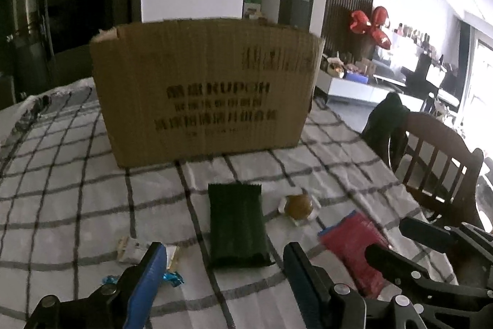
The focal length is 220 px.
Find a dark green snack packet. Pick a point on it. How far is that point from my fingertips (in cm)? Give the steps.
Where the fingertips would meet: at (224, 246), depth ≈ 13.1 cm
Dark green snack packet: at (238, 227), depth ≈ 18.4 cm
Ahead = object depth − fingertip depth = 18.4 − 13.1 = 5.3 cm
Right of the fingertips ≈ 1.1 cm
Down from the fingertips ≈ -0.2 cm
Distance = √(ahead² + right² + down²) = √(5.3² + 1.1² + (-0.2)²) = 5.4 cm
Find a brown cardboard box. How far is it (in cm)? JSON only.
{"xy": [184, 88], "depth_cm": 18.6}
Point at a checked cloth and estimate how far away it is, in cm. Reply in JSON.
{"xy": [51, 213], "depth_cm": 18.8}
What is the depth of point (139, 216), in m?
0.195
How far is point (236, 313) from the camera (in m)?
0.140
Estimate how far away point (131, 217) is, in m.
0.194
